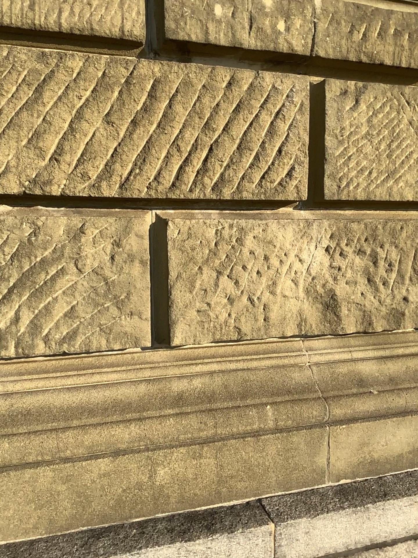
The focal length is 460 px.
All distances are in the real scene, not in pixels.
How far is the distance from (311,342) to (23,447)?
3.60 ft

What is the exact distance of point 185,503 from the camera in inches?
60.3

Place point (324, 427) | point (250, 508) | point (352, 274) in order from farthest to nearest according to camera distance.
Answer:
1. point (352, 274)
2. point (324, 427)
3. point (250, 508)

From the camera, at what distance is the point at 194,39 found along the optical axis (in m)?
1.54

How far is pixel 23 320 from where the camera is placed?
4.73 feet

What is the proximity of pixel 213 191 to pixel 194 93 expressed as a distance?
0.33 m

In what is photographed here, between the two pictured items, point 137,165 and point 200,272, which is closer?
point 137,165

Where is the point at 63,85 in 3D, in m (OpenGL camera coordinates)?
(-0.45, 0.58, -1.43)

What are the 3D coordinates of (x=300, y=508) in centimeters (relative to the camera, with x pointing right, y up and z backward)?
(31, -79, -156)

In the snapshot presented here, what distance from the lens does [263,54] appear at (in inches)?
65.2

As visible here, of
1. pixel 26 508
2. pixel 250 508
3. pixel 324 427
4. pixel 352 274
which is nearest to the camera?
pixel 26 508

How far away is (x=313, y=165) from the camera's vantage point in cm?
178

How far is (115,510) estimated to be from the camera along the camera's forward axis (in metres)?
1.46

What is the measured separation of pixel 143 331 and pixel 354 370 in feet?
2.80

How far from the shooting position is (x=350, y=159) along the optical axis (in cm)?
174

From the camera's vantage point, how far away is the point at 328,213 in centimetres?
179

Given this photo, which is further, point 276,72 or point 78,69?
point 276,72

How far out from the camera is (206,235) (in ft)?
5.29

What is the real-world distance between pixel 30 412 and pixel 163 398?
1.39ft

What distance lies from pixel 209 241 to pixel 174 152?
0.32 meters

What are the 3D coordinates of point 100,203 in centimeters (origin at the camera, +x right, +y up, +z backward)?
(-35, 23, -150)

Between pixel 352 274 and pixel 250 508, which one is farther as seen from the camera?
pixel 352 274

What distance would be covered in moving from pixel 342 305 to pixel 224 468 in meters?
0.74
